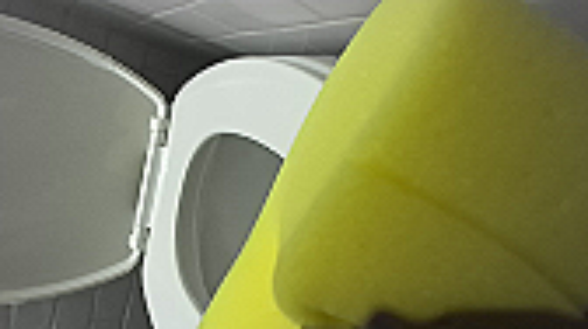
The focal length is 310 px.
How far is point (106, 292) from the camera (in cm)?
78.2
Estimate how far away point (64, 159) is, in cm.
43.7
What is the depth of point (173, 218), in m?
0.440
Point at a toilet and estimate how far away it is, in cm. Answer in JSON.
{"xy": [138, 176], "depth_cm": 47.9}
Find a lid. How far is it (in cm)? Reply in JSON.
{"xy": [82, 110], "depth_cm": 43.7}
